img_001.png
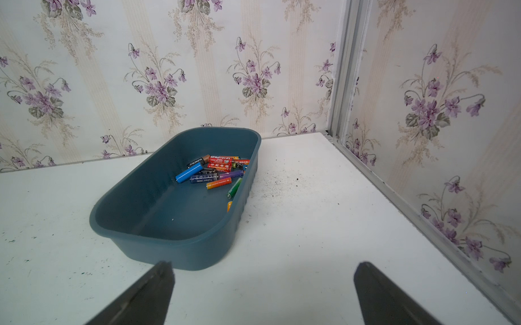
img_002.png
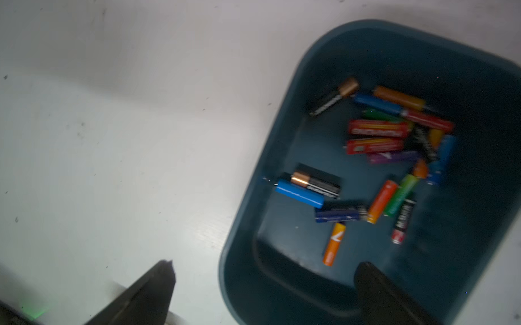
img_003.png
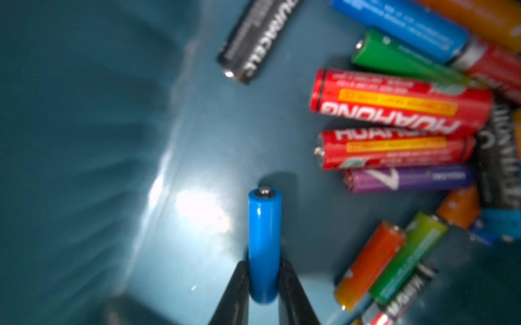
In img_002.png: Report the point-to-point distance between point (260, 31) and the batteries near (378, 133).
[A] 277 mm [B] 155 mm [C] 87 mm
[B] 155 mm
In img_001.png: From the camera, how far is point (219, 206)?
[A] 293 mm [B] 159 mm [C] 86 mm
[A] 293 mm
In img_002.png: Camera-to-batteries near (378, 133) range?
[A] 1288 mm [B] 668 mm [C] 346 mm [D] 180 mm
[D] 180 mm
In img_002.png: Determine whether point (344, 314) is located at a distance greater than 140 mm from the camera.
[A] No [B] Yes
[B] Yes
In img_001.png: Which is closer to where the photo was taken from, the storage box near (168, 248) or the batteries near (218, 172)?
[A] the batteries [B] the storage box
[B] the storage box
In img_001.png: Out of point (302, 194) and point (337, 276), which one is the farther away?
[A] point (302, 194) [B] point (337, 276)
[A] point (302, 194)
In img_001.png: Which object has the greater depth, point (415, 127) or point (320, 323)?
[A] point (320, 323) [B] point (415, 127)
[B] point (415, 127)
